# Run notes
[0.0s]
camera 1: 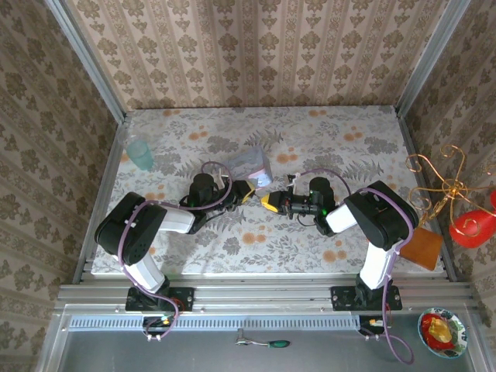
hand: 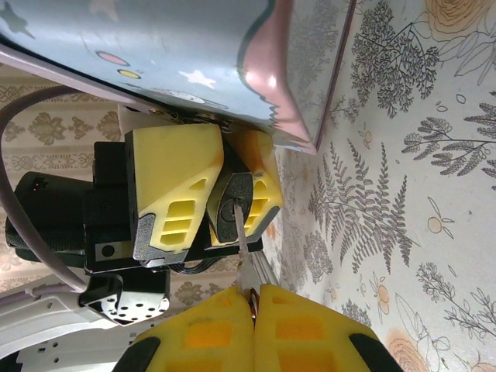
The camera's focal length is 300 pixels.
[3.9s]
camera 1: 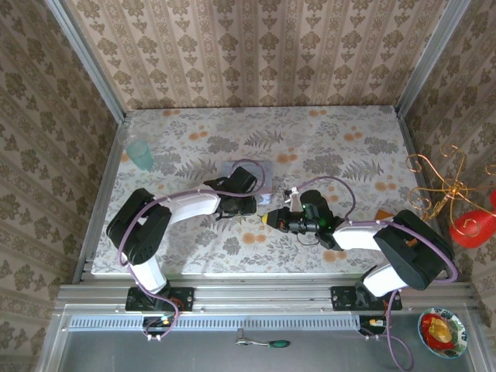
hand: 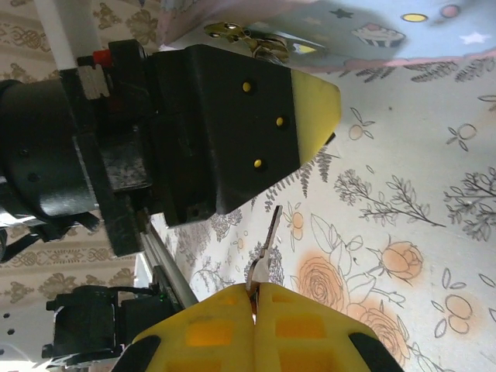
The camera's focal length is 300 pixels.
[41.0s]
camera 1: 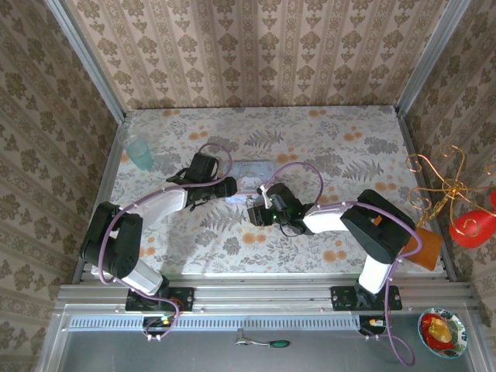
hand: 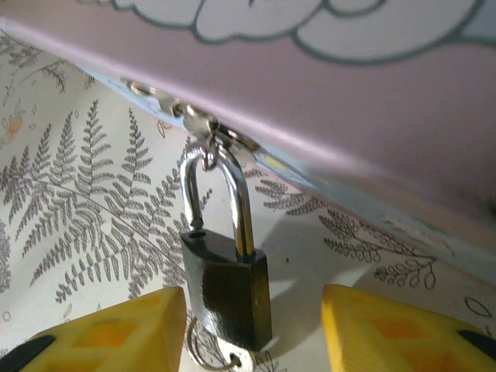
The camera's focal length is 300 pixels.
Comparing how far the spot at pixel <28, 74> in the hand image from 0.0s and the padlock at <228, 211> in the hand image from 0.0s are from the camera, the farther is the spot at pixel <28, 74> in the hand image from 0.0s.
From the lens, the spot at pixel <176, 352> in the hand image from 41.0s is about eighty-six millimetres away.
